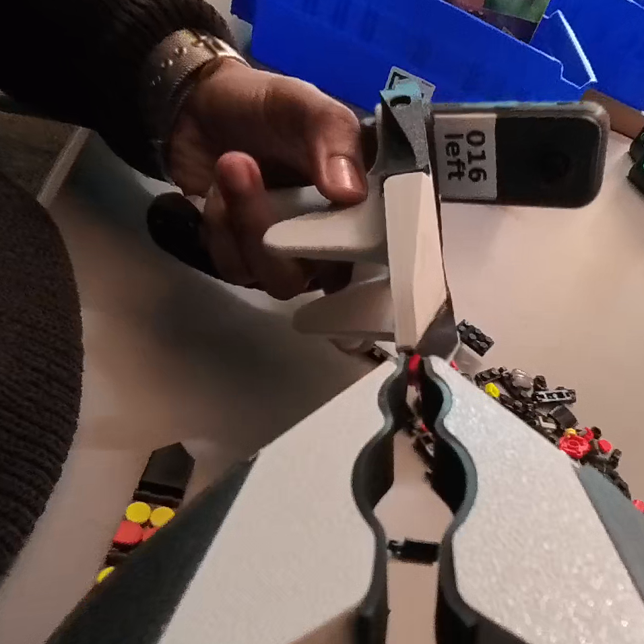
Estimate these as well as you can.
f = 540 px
Q: What's the distance from my viewpoint to the point at x=158, y=495? Report lengths in centimeters.
A: 20.7 cm
Q: Distance of the point at x=199, y=502 relative to the point at x=387, y=122? Report lengths in centimeters.
A: 15.9 cm
Q: What is the depth value of the point at x=79, y=93? Report lengths in centimeters.
A: 30.0 cm
Q: What depth does the camera see the point at x=199, y=502 at? Report lengths in centimeters.
A: 8.8 cm
Q: is the point at x=136, y=404 behind the point at x=632, y=350 depth-wise
A: no
Q: I want to know how far the point at x=387, y=122 is from the camera. Report lengths in centimeters.
A: 20.5 cm
Q: Please report the distance between the lens and the point at x=277, y=241. Report lengths in centimeters.
A: 18.9 cm
Q: Find the distance between the point at x=632, y=350 and the point at x=79, y=93. Report lengths in centimeters.
A: 37.6 cm
